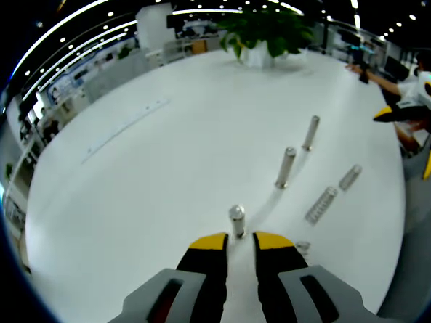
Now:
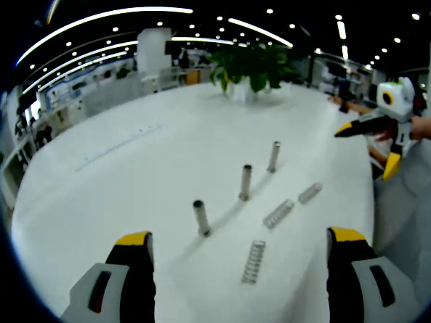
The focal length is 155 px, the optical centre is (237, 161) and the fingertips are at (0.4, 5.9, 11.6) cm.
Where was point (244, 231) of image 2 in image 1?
[285, 227]
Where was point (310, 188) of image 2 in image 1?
[350, 171]
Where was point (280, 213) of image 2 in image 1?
[322, 203]
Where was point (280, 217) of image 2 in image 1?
[323, 208]
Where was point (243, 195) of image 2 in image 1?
[279, 182]
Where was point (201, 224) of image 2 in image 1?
[236, 227]
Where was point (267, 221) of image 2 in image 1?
[309, 215]
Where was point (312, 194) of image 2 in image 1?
[351, 178]
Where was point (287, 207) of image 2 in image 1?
[329, 196]
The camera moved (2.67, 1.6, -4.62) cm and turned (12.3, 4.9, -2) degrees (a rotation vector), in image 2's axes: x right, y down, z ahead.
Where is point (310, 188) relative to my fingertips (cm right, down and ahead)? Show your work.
In image 1: (350, 171)
Lens distortion: too large to triangulate
Depth ≈ 23.2 cm
Right of the camera ≈ 12.1 cm
Down from the camera ≈ 4.5 cm
Offset = (right, down, depth) - fingertips = (12.1, 4.5, 23.2) - (0.4, 5.9, 11.6) = (11.7, -1.4, 11.6) cm
If I closed now, would that point be between the fingertips? no
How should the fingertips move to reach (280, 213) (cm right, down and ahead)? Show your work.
In image 1: (322, 203)
Lens distortion: too large to triangulate
Depth ≈ 19.6 cm
Right of the camera ≈ 5.8 cm
Down from the camera ≈ 7.0 cm
Offset = (right, down, depth) - fingertips = (5.8, 7.0, 19.6) - (0.4, 5.9, 11.6) = (5.4, 1.1, 8.0) cm
If I closed now, would that point be between the fingertips? no
